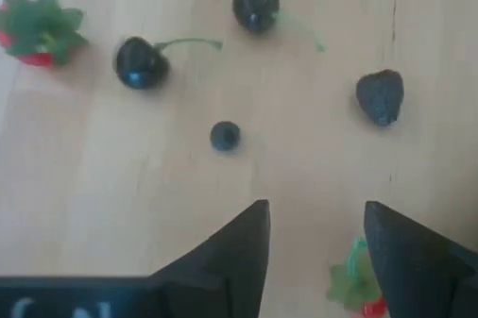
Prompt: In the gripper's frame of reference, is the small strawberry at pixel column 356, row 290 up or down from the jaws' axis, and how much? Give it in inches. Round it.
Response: Shift 2 in down.

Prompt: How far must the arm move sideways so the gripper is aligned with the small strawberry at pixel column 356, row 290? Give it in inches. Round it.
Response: 1 in to the right.

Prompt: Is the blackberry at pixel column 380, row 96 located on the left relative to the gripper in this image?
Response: No

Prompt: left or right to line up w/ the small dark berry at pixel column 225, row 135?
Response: Left!

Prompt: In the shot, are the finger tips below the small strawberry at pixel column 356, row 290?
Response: No.

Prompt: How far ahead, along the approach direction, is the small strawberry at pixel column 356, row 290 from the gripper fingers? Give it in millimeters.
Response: 24 mm forward.

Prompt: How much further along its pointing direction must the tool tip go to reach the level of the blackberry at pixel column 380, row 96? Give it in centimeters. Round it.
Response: Roughly 6 cm ahead of the tips.

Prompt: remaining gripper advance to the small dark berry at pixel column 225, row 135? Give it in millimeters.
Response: Around 56 mm to go.

